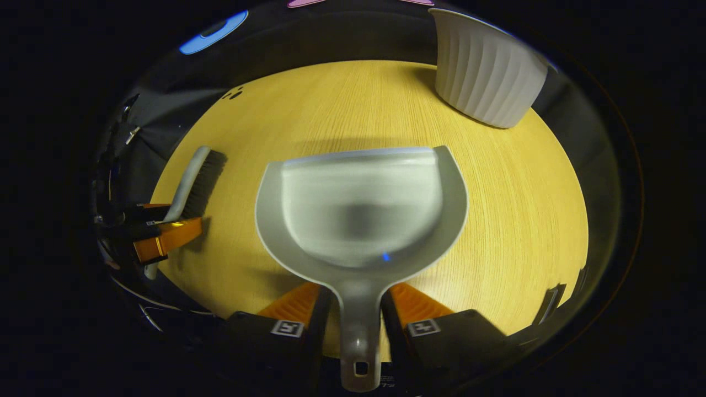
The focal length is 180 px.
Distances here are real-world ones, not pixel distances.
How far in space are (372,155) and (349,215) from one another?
0.068m

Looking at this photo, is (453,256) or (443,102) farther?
(443,102)

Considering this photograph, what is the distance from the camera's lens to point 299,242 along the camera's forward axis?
15.9cm

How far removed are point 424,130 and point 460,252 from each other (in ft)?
0.596

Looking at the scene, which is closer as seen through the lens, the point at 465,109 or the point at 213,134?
the point at 465,109

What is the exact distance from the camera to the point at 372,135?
0.719 ft

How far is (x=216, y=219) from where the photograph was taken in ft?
0.706

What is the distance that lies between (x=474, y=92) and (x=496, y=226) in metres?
0.216

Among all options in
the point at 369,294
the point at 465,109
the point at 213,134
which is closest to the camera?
the point at 369,294

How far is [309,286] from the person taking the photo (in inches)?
4.59

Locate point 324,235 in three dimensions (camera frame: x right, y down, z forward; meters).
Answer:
(-0.028, 0.034, 0.159)

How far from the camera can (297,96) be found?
0.289 metres

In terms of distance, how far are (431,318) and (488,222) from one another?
0.479 feet

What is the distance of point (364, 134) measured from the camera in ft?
0.727

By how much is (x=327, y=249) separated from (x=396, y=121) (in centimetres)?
21.2

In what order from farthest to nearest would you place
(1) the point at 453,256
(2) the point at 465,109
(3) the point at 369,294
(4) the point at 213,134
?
(4) the point at 213,134 > (2) the point at 465,109 > (1) the point at 453,256 > (3) the point at 369,294

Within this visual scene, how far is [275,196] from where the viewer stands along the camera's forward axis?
0.550 feet

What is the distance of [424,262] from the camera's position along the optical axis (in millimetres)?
111

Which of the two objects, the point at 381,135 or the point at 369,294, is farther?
the point at 381,135

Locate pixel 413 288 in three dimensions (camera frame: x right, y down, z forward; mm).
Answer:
(42, 69, 107)

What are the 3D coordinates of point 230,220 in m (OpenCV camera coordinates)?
(-0.178, 0.029, 0.209)

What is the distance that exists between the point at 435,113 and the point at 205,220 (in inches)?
16.77

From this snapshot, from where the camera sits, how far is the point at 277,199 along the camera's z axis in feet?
0.553
